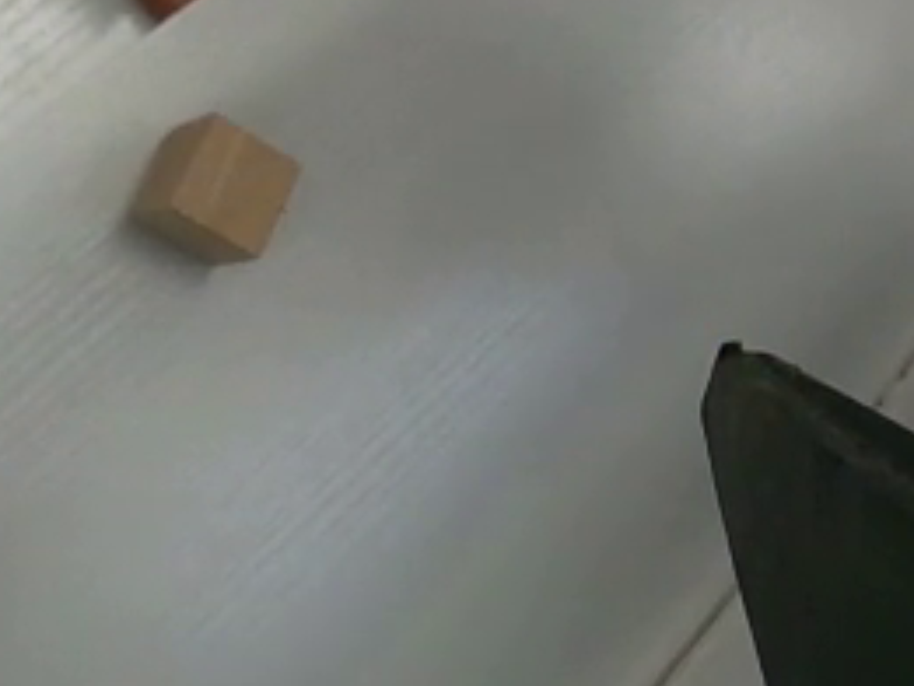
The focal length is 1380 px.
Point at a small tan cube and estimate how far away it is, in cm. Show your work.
Pixel: (218, 183)
Opposite edges: (152, 158), (274, 219)
Size in the image = sqrt((274 - 152)^2 + (219 - 158)^2) = 136 px
Physical size ≈ 3.8 cm
Depth = focal length * physical size / size in the image = 1380 * 3.8 / 136 = 38.6 cm
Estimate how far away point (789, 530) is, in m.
0.12
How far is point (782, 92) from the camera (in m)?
0.50
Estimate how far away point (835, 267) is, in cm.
50.8
